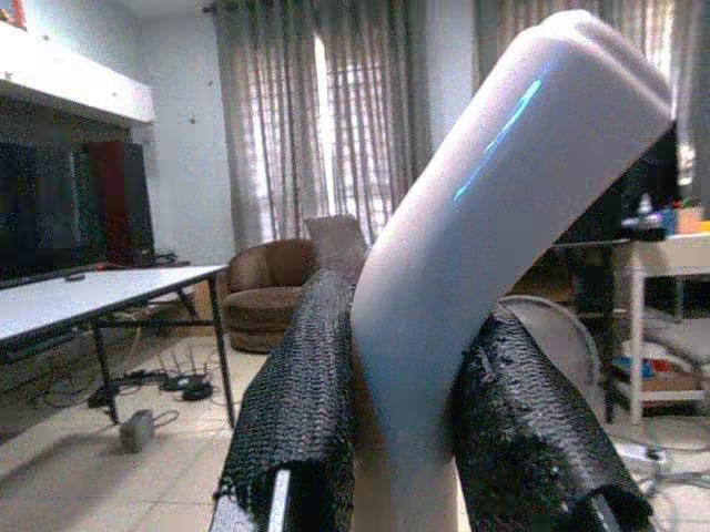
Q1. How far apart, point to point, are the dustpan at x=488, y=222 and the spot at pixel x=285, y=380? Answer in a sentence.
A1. The segment joining the dustpan at x=488, y=222 and the spot at pixel x=285, y=380 has a length of 3.6 cm.

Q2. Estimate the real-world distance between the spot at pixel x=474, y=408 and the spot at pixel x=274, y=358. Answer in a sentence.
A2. The 3D distance between the spot at pixel x=474, y=408 and the spot at pixel x=274, y=358 comes to 3.0 cm.

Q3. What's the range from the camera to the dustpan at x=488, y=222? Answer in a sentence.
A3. From where the picture was taken, the dustpan at x=488, y=222 is about 6.6 cm away.

